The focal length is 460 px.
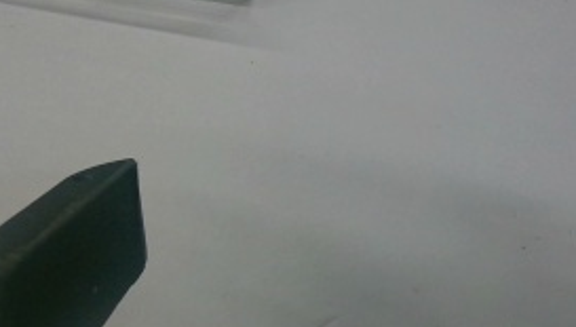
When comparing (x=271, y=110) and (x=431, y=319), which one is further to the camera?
(x=271, y=110)

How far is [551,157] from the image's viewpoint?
0.495 ft

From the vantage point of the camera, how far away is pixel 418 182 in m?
0.153

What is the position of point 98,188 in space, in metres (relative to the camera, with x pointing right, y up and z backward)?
(-0.031, -0.004, -0.078)

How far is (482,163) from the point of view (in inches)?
6.05

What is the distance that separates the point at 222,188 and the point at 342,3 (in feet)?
0.347

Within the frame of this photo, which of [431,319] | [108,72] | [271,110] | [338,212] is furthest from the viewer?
[108,72]

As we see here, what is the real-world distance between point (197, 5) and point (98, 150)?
8.7 centimetres

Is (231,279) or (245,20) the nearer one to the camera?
(231,279)

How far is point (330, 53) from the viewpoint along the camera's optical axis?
19.1 cm

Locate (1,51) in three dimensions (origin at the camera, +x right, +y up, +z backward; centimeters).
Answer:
(-13.4, 5.3, -22.2)

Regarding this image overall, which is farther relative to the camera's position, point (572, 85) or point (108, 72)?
point (108, 72)

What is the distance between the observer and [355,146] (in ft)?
0.540

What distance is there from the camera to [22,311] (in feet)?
0.201

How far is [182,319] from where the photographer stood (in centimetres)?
14.1

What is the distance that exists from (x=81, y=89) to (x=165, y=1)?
6.1 centimetres

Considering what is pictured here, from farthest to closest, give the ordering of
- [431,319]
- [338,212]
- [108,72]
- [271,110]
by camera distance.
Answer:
[108,72] → [271,110] → [338,212] → [431,319]

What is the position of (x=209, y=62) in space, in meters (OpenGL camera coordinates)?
(-0.033, 0.044, -0.199)

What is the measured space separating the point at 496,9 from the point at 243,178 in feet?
0.435

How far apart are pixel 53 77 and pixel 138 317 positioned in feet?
0.395

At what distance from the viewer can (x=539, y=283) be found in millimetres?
130

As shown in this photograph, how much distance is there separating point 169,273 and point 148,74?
0.091m

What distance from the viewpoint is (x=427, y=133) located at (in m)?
0.163
